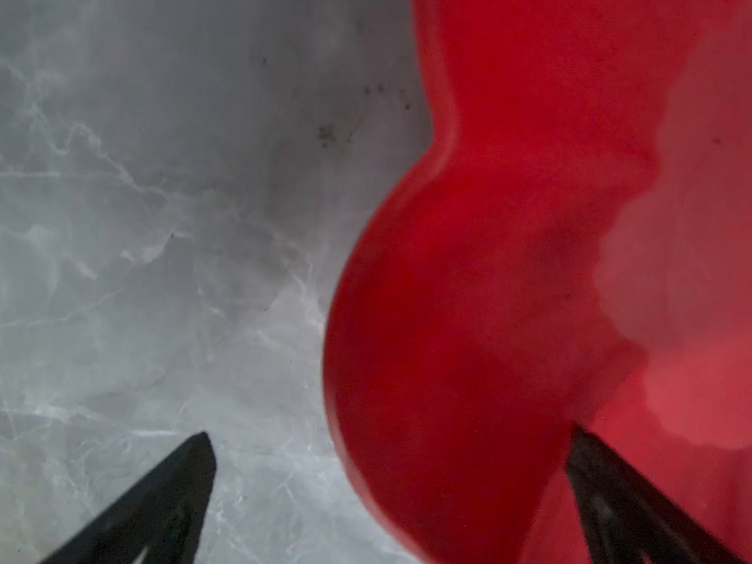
In the gripper's own frame, what is the left/right and up/down move toward the red flower-shaped plate at x=575, y=214? Reply in plain English. Translate 1.9 inches to the right and 2.1 inches up.
Quick one: depth of the red flower-shaped plate at x=575, y=214? Reply in plain English. Approximately 3.7 inches.
